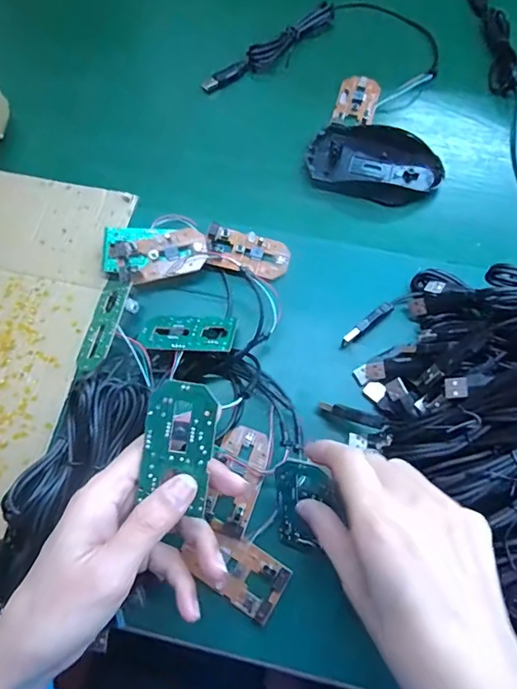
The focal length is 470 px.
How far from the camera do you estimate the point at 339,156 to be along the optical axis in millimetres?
411

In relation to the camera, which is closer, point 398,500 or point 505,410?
point 398,500

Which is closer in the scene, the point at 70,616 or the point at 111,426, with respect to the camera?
the point at 70,616

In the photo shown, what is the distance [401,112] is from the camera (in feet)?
1.42

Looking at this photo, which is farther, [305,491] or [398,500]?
[305,491]

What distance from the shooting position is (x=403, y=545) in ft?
0.66

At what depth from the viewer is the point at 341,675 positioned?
276mm

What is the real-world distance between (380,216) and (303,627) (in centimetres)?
31.8

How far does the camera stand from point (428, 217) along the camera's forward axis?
399mm

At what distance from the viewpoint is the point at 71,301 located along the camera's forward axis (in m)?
0.37

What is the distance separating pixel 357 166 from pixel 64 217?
0.830 ft

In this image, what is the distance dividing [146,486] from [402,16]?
1.648ft

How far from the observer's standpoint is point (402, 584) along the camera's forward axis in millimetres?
197

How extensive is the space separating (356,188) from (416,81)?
133 mm

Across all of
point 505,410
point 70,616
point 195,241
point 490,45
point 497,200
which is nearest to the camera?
point 70,616

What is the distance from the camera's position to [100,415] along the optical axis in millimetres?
293

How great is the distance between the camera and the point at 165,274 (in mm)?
361

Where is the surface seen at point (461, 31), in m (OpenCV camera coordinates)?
(0.200, -0.308, 0.465)

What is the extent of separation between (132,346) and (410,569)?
8.77 inches

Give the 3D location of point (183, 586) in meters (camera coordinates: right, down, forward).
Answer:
(-0.040, 0.130, 0.251)

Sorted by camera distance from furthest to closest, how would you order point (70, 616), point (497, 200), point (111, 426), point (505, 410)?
point (497, 200), point (111, 426), point (505, 410), point (70, 616)

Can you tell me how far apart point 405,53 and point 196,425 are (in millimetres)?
425

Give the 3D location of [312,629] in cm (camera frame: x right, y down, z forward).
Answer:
(3.3, 17.6, 28.9)
